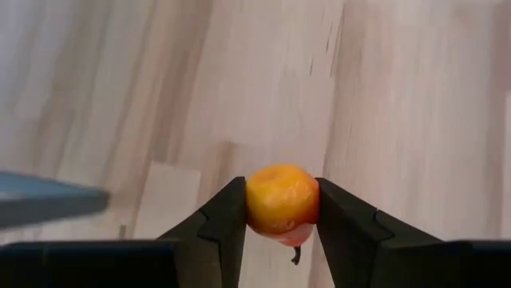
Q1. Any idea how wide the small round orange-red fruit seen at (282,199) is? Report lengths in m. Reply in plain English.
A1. Roughly 0.028 m.

